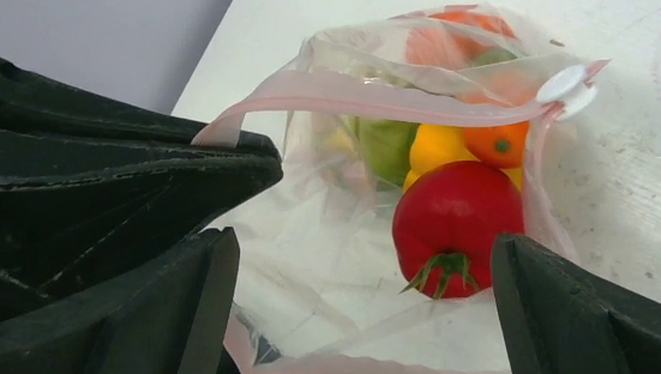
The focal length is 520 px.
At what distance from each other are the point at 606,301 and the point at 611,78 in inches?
12.95

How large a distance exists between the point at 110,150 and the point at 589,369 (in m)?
0.129

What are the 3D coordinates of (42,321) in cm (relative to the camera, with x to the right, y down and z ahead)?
(-4.5, 2.1, 8.5)

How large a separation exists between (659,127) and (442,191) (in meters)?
0.176

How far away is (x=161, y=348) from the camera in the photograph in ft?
0.335

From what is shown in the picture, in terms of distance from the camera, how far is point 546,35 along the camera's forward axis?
1.295 ft

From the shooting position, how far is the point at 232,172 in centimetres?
16.7

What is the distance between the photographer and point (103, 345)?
0.081 metres

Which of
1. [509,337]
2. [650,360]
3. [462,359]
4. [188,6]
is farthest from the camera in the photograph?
[188,6]

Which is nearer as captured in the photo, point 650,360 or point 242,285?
point 650,360

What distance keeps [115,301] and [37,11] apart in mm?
530

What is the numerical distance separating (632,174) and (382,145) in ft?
0.570

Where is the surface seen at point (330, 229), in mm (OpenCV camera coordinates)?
(1, 38, 467)

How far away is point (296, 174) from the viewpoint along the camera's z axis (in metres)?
0.482

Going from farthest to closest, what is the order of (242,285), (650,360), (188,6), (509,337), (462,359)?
(188,6), (242,285), (462,359), (509,337), (650,360)

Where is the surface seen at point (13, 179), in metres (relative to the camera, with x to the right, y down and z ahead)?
(-0.074, -0.002, 0.127)

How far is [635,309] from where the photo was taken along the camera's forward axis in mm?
84

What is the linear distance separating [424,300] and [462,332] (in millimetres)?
38

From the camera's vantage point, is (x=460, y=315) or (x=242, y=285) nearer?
(x=460, y=315)

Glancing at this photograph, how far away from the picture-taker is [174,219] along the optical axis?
170 mm

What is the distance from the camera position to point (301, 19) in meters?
0.557

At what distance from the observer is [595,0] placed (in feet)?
1.239

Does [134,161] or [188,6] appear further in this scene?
[188,6]
